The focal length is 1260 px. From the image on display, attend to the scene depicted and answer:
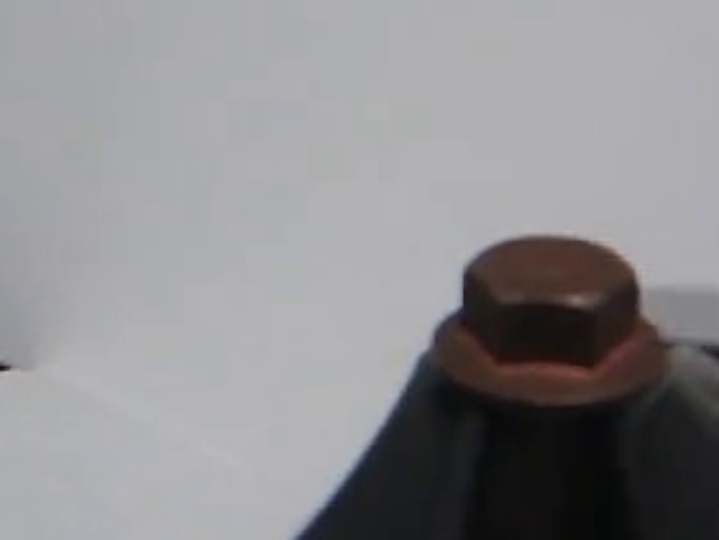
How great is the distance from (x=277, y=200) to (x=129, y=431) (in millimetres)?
198

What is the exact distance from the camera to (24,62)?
2.662 ft

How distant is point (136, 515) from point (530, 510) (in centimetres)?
69.7

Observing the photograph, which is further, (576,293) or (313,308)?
(313,308)

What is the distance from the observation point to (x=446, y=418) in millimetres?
102

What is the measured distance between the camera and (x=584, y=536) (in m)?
0.106

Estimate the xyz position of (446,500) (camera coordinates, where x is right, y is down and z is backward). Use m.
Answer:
(0.006, 0.016, -0.091)

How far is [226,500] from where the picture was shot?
0.819 meters

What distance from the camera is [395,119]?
0.712 meters

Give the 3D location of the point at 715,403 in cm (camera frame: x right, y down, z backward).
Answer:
(7.2, 2.7, -25.7)

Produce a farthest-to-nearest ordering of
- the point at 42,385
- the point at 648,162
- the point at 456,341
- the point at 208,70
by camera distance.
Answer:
the point at 42,385 > the point at 208,70 > the point at 648,162 > the point at 456,341

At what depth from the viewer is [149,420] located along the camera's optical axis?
860mm

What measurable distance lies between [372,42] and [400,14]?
0.080ft

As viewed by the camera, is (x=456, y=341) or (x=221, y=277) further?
(x=221, y=277)

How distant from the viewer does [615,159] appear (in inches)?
25.94

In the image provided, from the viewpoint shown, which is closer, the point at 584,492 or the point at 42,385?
the point at 584,492

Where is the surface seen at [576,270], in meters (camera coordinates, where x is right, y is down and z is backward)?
(0.018, 0.000, -0.108)

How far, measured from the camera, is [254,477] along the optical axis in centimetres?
84.0

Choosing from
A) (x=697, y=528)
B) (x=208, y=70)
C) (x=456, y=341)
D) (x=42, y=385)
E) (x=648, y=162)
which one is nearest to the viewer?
(x=697, y=528)

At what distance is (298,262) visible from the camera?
0.770 m

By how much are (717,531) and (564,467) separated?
19mm

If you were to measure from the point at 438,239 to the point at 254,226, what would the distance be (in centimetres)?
12.0
